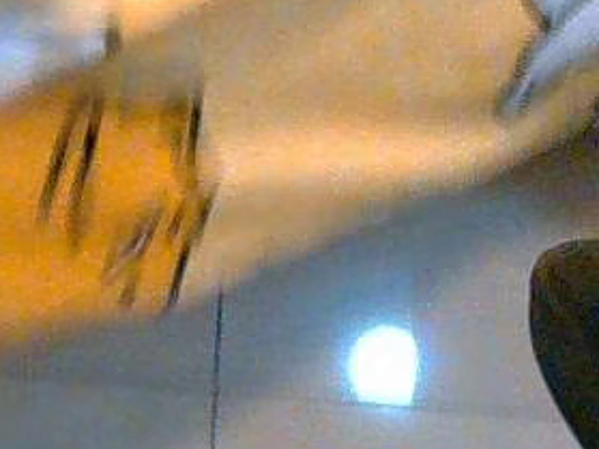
camera to the spot at column 561, row 323 distance pls
4.0 inches

How far does the camera sit from the spot at column 552, row 276?
4.1 inches

What's the 3D distance the spot at column 235, row 443 to the spot at column 561, row 323?
23.2 inches

Looking at this photo, what's the depth of the spot at column 235, row 443?
26.1 inches

What's the range from the camera to the spot at column 554, row 308?
4.1 inches

